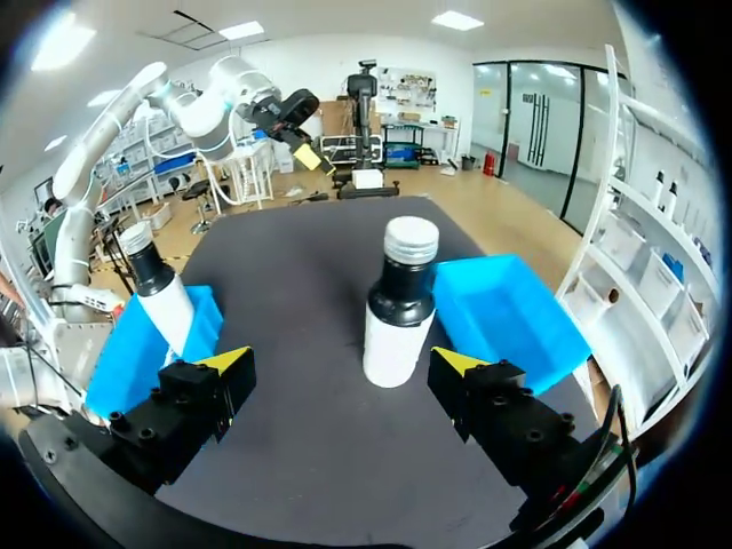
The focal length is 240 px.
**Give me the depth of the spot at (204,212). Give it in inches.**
approx. 97.5 inches

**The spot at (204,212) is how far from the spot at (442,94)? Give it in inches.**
approx. 174.1 inches

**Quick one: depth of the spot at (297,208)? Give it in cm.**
approx. 67.3 centimetres

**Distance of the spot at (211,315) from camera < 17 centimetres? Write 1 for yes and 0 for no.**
0

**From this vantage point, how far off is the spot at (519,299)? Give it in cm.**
approx. 34.1 centimetres

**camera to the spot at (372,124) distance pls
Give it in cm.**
approx. 312.8 centimetres

